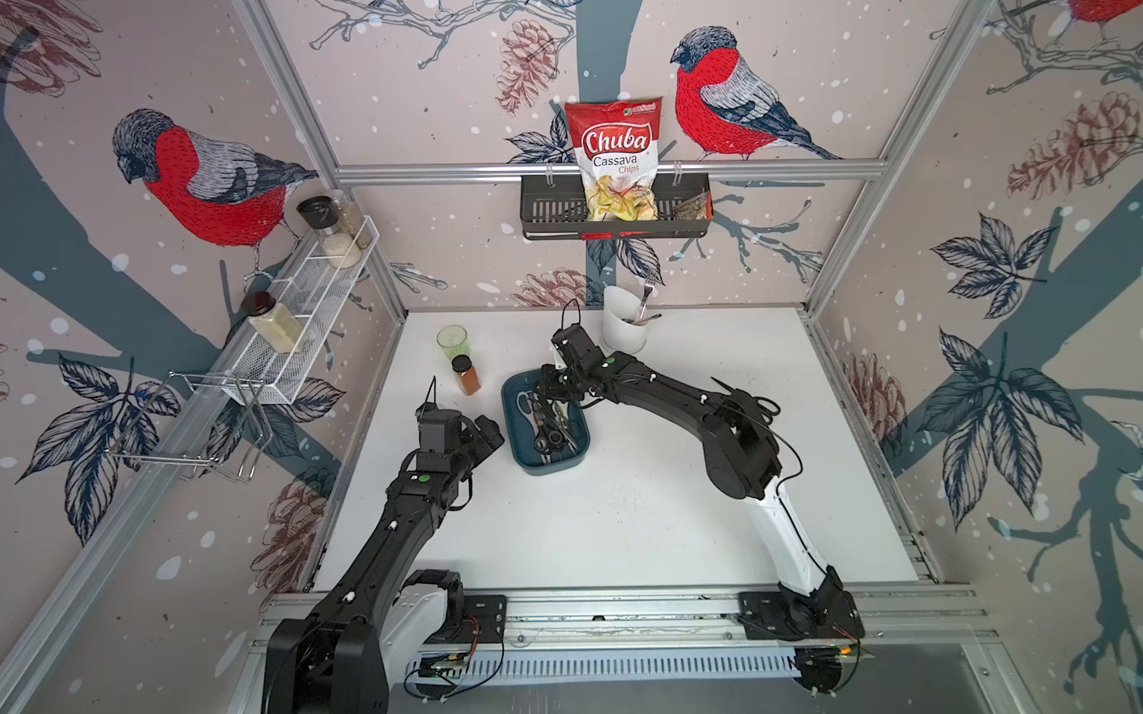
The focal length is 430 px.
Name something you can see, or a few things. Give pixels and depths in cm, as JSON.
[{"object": "pink kitchen scissors", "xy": [527, 401], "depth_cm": 101.7}, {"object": "yellow spice jar brown lid", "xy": [276, 323], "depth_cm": 67.4}, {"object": "black lid spice jar", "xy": [321, 212], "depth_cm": 78.7}, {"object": "green glass cup", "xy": [454, 340], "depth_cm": 111.6}, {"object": "orange spice bottle", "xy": [467, 375], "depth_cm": 100.2}, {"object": "red cassava chips bag", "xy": [616, 157], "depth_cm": 83.3}]
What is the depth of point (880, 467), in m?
0.978
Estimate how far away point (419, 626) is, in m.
0.571
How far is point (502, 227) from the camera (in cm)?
109.5
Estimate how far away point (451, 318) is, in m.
1.231
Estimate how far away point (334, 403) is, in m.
0.975
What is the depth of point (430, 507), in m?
0.570
